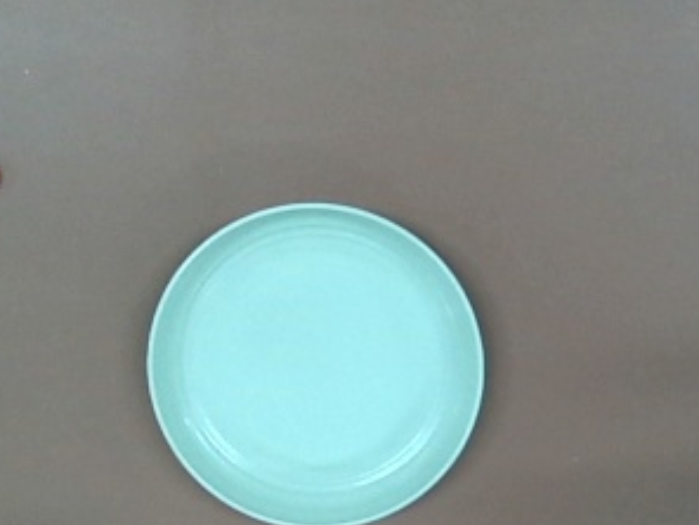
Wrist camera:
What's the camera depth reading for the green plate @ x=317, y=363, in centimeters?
55.9
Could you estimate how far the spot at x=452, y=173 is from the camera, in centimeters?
54.4
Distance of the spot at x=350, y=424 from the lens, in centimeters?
56.2
